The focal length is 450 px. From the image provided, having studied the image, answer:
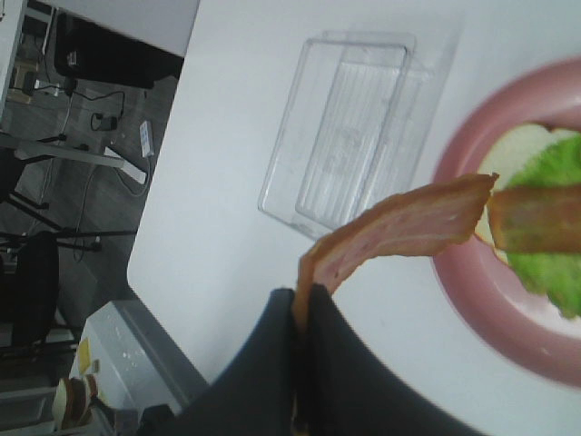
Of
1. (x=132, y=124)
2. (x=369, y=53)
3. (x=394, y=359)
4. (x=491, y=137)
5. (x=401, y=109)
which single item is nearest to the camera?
(x=491, y=137)

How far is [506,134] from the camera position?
34.0cm

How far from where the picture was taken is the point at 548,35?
34.7 centimetres

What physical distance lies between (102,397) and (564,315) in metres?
1.435

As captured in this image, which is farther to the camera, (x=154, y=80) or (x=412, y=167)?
(x=154, y=80)

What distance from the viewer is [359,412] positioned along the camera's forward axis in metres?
0.065

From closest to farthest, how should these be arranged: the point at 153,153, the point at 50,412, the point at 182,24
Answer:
the point at 182,24 → the point at 50,412 → the point at 153,153

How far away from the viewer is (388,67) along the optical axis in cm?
45.1

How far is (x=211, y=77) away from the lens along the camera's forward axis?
69.0 centimetres

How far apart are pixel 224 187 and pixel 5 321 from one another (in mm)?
2415

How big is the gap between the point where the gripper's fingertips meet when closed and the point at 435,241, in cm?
7.9

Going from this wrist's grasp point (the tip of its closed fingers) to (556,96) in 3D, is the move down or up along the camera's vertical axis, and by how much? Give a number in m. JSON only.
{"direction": "up", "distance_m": 0.105}

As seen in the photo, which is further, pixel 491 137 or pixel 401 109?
pixel 401 109

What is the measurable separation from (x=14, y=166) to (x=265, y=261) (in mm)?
2879

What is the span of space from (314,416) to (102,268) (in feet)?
10.321

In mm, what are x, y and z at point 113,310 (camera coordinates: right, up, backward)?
(-554, -342, -1434)

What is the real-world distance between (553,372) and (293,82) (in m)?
0.355

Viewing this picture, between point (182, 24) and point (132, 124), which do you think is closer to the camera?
point (182, 24)

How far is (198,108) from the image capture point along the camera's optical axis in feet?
2.313

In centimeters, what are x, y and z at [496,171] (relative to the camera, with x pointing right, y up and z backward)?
(15.2, 2.2, -33.7)

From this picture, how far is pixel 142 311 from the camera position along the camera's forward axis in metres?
1.471

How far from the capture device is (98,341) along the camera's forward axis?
146.9 cm

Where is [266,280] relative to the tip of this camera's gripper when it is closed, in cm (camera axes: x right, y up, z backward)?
(-2.9, -6.3, -42.1)

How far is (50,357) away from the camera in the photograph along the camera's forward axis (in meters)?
2.913

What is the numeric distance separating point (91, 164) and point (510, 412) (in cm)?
345.6

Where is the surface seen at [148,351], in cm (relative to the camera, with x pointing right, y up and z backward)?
(-40.3, -42.8, -129.8)

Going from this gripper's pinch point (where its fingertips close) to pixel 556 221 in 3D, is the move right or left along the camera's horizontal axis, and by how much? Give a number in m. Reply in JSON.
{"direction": "right", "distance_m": 0.173}
